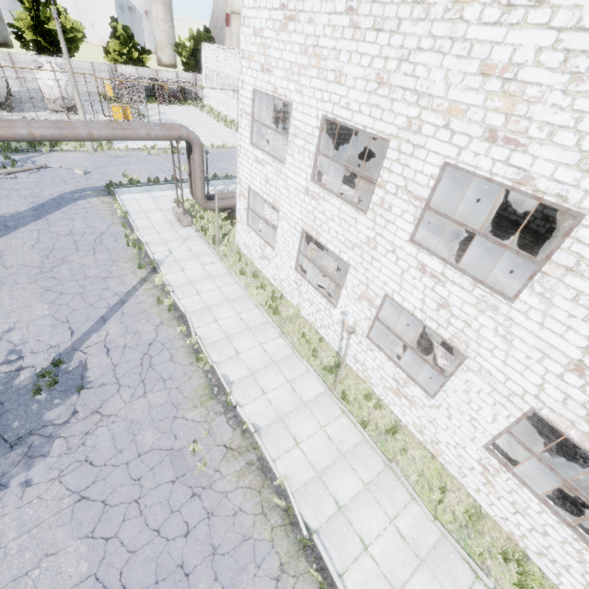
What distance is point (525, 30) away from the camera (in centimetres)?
512

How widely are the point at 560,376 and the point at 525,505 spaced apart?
3.96 meters

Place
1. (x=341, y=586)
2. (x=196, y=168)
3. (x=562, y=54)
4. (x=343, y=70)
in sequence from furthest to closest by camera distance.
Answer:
(x=196, y=168) > (x=343, y=70) > (x=341, y=586) > (x=562, y=54)

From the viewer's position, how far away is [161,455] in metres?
8.39

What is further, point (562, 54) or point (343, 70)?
point (343, 70)

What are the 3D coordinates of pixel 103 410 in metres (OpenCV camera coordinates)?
(-5.89, 3.59, 9.09)

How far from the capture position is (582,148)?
16.3ft

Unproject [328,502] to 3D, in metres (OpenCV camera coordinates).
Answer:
(0.93, 5.72, 8.12)

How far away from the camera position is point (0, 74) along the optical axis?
95.7 feet

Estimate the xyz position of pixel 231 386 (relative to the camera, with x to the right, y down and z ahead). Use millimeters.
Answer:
(-2221, 3226, 10375)

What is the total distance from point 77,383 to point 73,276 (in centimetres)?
610

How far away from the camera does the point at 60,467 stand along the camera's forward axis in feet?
25.7

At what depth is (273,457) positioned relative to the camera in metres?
8.78

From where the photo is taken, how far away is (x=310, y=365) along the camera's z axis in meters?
11.5

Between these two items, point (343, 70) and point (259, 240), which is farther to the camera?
point (259, 240)

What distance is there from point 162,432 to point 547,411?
393 inches

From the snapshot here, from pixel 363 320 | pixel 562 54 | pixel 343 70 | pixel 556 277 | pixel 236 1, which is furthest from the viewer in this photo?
pixel 236 1

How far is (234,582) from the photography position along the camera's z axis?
6.66 meters

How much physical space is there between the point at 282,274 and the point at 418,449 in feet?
28.8

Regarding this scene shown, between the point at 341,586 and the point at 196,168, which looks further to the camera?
the point at 196,168

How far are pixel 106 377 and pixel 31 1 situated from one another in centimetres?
5514

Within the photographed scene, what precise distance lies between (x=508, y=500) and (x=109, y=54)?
211ft

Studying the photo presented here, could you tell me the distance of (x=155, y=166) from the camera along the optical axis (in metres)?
25.0
